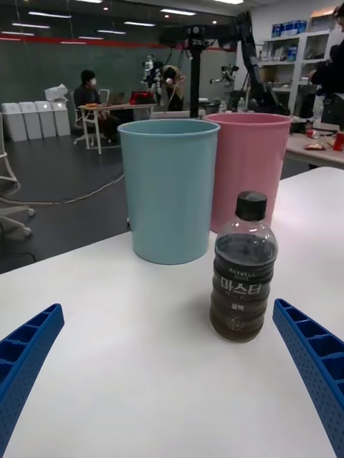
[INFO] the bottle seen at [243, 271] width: 67 millimetres
